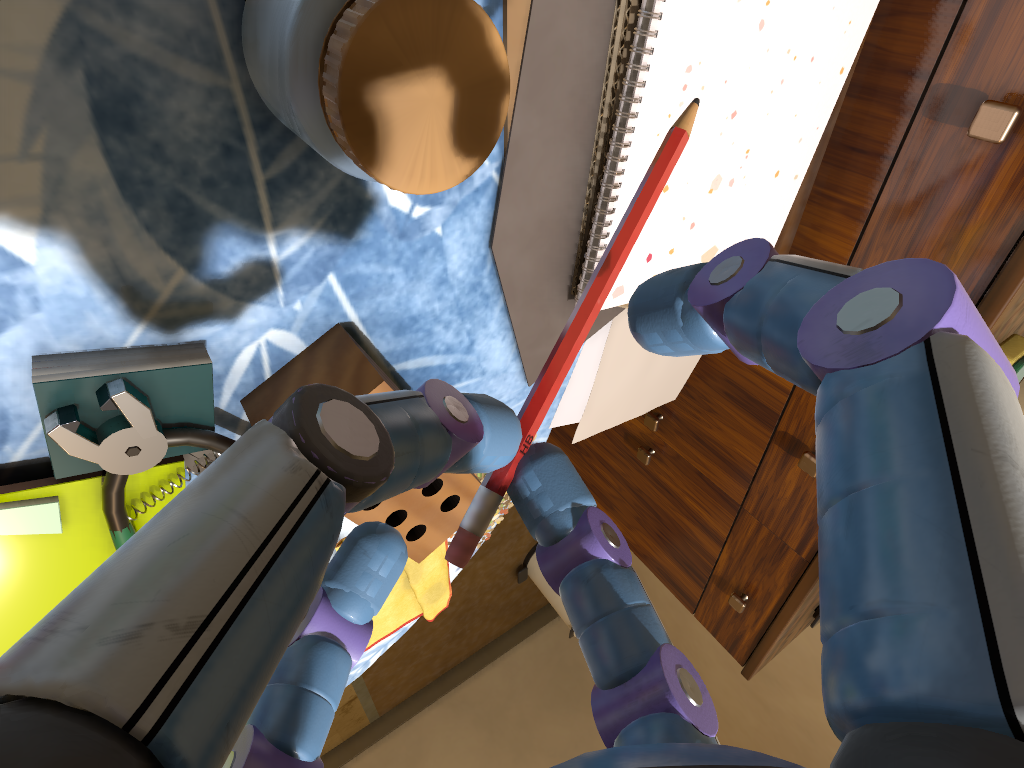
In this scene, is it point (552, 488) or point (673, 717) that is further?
point (552, 488)

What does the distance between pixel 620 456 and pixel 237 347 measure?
0.962m

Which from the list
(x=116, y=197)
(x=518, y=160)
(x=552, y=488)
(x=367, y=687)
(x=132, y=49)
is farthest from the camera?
(x=367, y=687)

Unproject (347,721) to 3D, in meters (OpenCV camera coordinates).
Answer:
(-0.680, 1.395, 2.354)

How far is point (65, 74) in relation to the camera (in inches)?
9.01

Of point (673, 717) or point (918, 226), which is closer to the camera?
point (673, 717)

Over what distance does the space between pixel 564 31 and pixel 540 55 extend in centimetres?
2.0

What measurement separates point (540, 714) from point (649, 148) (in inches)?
105.57

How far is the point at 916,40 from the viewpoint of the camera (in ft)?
1.692

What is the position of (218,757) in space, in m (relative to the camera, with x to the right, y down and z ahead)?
(-0.029, 0.037, 0.056)

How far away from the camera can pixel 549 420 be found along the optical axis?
22.49 inches

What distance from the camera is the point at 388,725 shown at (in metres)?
2.482

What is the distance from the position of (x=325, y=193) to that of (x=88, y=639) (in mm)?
300

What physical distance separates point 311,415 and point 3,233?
0.821 ft

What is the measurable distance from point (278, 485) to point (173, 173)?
256mm

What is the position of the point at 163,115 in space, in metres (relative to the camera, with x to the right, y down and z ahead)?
(-0.156, -0.120, 0.255)

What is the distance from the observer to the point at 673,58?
362mm

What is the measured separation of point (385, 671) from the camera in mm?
2301

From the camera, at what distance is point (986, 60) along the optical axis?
1.579ft

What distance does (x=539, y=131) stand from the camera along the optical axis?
1.200 ft

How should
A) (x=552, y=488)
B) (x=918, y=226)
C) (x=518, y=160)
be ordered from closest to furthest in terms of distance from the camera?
(x=552, y=488)
(x=518, y=160)
(x=918, y=226)

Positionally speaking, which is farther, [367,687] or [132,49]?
[367,687]

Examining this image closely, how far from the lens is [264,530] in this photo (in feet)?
0.234
